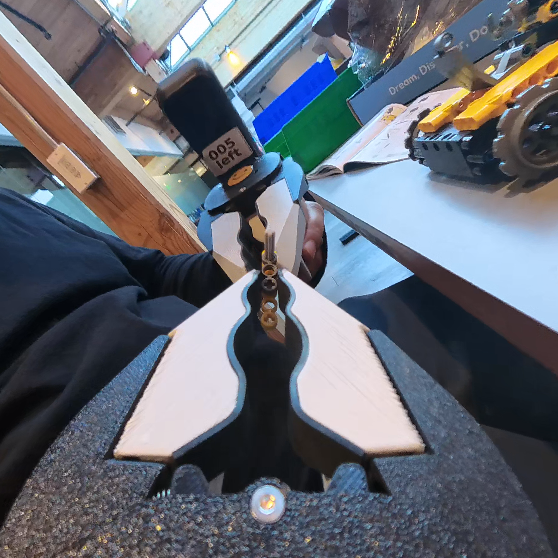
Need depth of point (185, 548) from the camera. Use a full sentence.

The z-distance from the camera to point (185, 548) is 1.7 in.

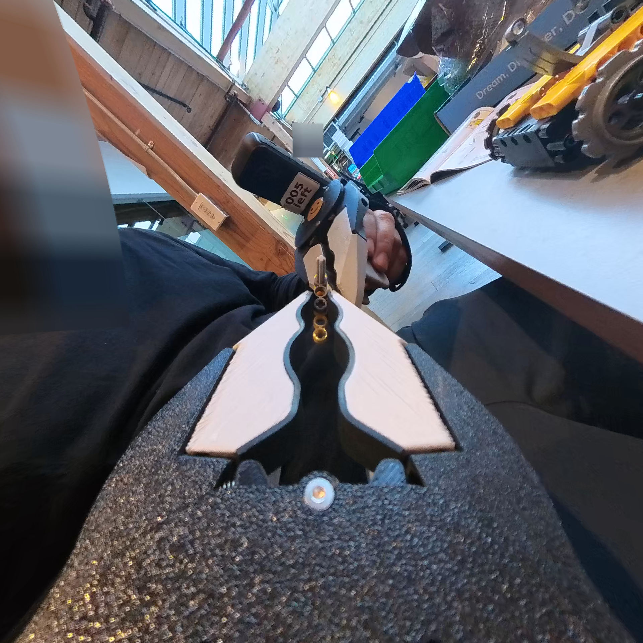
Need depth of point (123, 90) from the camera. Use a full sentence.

The z-distance from the camera to point (123, 90) is 34.8 in.

